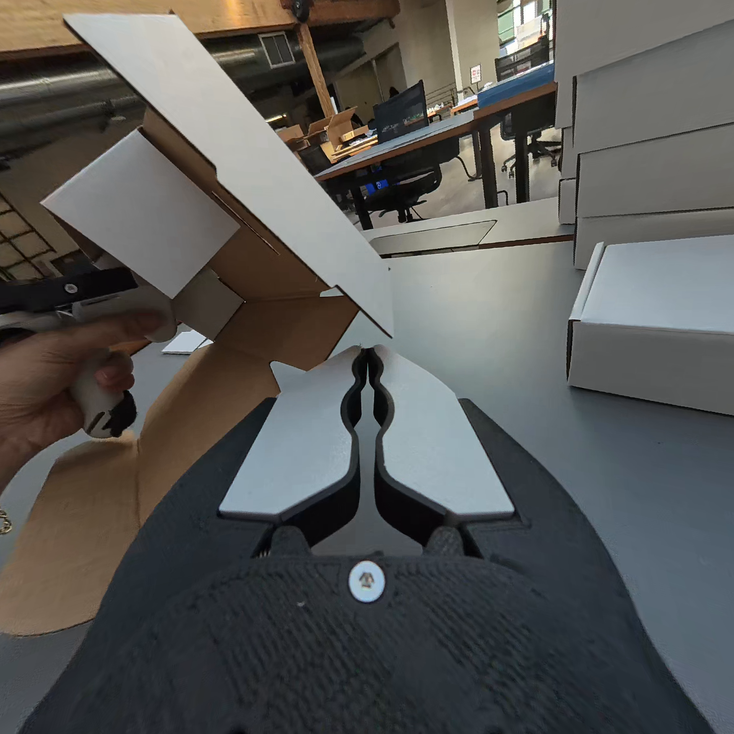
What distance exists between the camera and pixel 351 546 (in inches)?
6.87

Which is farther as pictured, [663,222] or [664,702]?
[663,222]

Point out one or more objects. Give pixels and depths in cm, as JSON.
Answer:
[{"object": "box", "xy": [238, 139], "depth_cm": 9.4}]

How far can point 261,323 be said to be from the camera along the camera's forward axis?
232 millimetres

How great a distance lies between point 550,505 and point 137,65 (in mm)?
144

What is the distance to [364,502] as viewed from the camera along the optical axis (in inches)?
7.61

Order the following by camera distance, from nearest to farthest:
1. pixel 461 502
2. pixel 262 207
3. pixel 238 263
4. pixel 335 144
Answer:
1. pixel 461 502
2. pixel 262 207
3. pixel 238 263
4. pixel 335 144

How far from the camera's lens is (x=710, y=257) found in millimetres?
181

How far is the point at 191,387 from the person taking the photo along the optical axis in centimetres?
24.2

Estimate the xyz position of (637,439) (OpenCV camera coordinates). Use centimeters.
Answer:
(14.8, 4.0, 16.9)

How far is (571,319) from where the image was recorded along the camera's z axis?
7.09 inches

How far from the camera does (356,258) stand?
0.117m

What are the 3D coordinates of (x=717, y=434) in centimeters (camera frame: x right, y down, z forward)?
(18.0, 3.4, 15.8)

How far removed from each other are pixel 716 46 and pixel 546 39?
12.465ft

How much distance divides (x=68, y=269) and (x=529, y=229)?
691.1 centimetres

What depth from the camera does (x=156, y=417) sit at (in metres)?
0.244

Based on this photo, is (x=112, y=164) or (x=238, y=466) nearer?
(x=238, y=466)

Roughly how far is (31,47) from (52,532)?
249.40 inches
